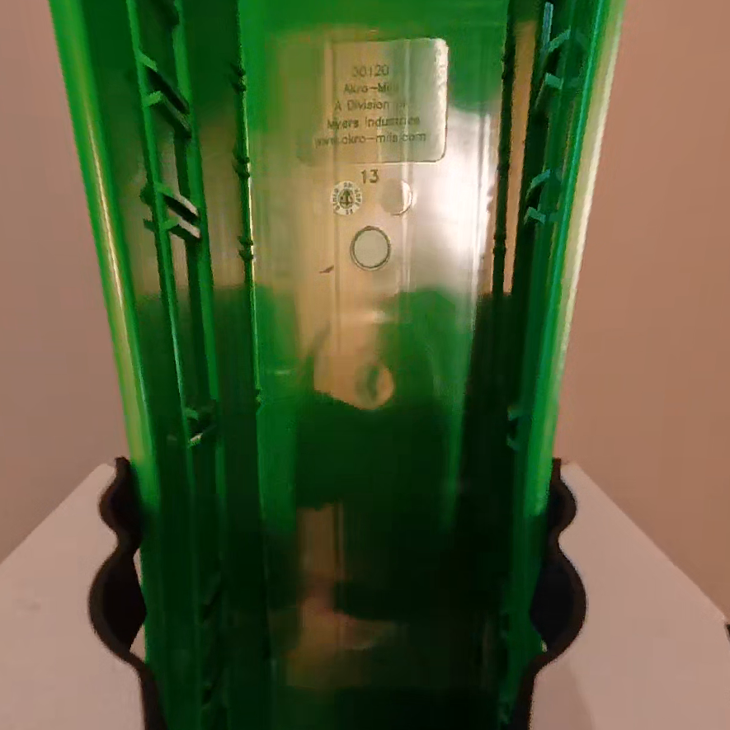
the spot at <379, 476> depth from viewpoint (cm)	22
the spot at <157, 68> camera depth (cm)	17
the spot at <507, 222> z-depth (cm)	21
the spot at <449, 461> camera range (cm)	21
estimated depth of the spot at <251, 629> (cm)	20
the spot at <507, 222>–the spot at <157, 68> distance (cm)	10
range to the spot at <637, 143> (cm)	30
the spot at <67, 257> depth from viewpoint (cm)	30
